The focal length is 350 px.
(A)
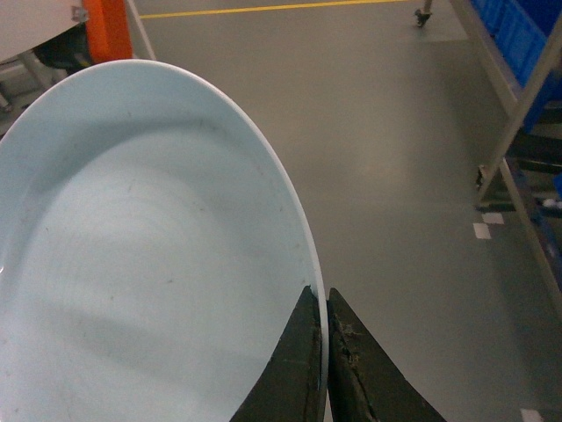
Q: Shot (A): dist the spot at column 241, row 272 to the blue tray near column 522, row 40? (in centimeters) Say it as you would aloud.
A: one hundred forty centimetres
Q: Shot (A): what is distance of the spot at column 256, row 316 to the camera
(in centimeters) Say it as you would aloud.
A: eleven centimetres
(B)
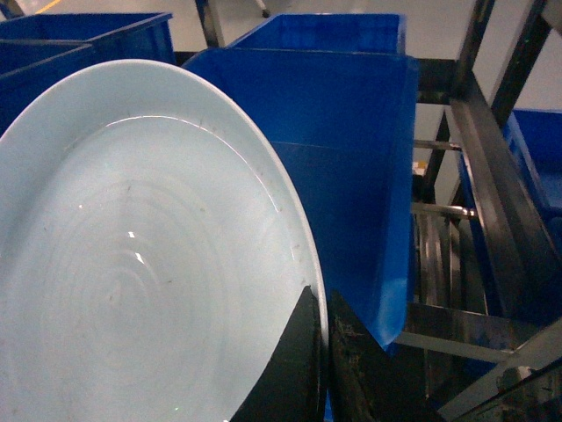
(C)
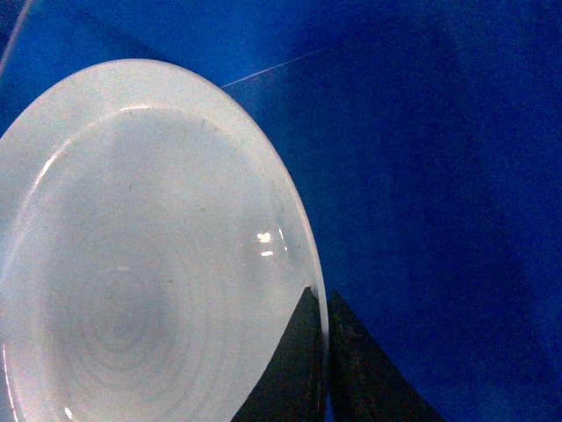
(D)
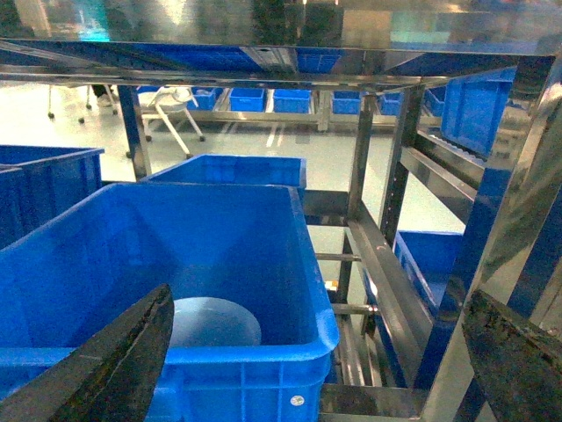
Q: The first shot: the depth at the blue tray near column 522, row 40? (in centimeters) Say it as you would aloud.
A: one hundred thirteen centimetres
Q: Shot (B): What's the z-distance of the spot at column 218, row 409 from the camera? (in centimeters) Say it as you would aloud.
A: eleven centimetres
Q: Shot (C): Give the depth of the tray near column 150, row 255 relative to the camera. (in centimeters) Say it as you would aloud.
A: thirteen centimetres
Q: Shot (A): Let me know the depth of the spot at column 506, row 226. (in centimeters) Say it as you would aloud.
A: one hundred twenty-eight centimetres
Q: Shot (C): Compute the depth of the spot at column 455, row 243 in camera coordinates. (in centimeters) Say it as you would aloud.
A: twenty-four centimetres
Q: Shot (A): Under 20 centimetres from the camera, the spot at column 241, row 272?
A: yes
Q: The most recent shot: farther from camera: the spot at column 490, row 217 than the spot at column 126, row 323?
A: yes
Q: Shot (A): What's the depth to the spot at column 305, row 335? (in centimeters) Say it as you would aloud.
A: eight centimetres
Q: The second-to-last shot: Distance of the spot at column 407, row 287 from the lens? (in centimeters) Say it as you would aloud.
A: twenty-five centimetres
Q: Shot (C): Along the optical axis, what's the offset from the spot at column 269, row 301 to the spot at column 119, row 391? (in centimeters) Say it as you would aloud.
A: two centimetres
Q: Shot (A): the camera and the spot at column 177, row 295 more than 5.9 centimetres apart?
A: yes
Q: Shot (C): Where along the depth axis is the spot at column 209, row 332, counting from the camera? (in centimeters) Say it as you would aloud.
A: twelve centimetres
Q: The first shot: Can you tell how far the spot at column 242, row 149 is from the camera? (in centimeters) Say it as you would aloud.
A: eleven centimetres
